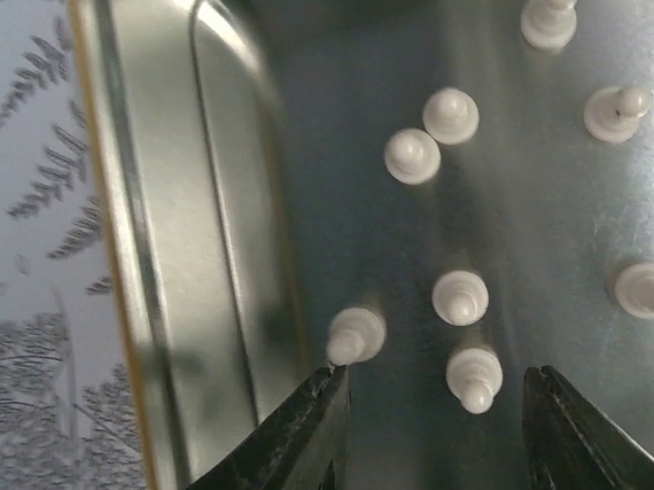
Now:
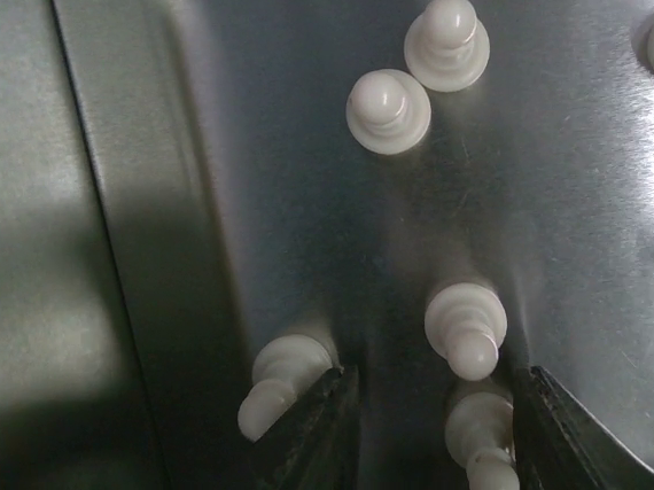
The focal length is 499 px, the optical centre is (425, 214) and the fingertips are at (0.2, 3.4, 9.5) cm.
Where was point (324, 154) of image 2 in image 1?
[367, 182]
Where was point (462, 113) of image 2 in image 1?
[461, 157]
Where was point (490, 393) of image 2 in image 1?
[480, 348]
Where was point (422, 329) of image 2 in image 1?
[431, 301]
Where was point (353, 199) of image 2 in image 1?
[387, 212]
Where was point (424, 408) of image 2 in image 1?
[433, 358]
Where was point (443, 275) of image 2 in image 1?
[446, 265]
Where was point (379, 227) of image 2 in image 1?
[404, 232]
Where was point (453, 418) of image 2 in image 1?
[452, 364]
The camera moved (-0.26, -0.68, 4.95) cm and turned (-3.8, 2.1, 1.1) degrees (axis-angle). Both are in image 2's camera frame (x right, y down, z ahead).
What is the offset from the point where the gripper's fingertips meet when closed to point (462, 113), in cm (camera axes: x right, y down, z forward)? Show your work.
Match in image 1: (461, 157)
Lens distortion: small
Without the rotation = (461, 157) rotated by (3.8, -2.1, -1.1) degrees = (441, 123)
Disparity in x = 441 - 462 = -21 px
Pixels from centre = 441 - 425 = 16 px
Depth = (focal length · move right - pixels from centre · move ahead) / disparity = (499 · (-0.26) - 16 · 4.95) / (-21) = (-129.74 - 79.2) / (-21) = -208.94 / (-21) = 9.9 cm
Right of the camera = (x - centre x) · depth / focal length = (462 - 425) · 9.9 / 499 = 0.7 cm
Down from the camera = (y - centre y) · depth / focal length = (113 - 214) · 9.9 / 499 = -2.0 cm
From the fingertips = (right, down, depth) - fingertips = (0.7, -2.0, 9.9) - (0.2, 3.4, 9.5) = (0.5, -5.4, 0.4) cm
Between the fingers? no
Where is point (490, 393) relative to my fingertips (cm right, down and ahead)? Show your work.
Match in image 1: (480, 348)
Lens distortion: small
Without the rotation = (480, 348) rotated by (3.8, -2.1, -1.1) degrees = (463, 312)
Disparity in y = 312 - 393 = -81 px
Pixels from centre = 312 - 214 = 98 px
Depth = (focal length · move down - pixels from centre · move ahead) / disparity = (499 · (-0.68) - 98 · 4.95) / (-81) = (-339.32 - 485.1) / (-81) = -824.42 / (-81) = 10.2 cm
Right of the camera = (x - centre x) · depth / focal length = (490 - 425) · 10.2 / 499 = 1.3 cm
Down from the camera = (y - centre y) · depth / focal length = (393 - 214) · 10.2 / 499 = 3.7 cm
From the fingertips = (right, down, depth) - fingertips = (1.3, 3.7, 10.2) - (0.2, 3.4, 9.5) = (1.1, 0.3, 0.7) cm
Between the fingers? maybe
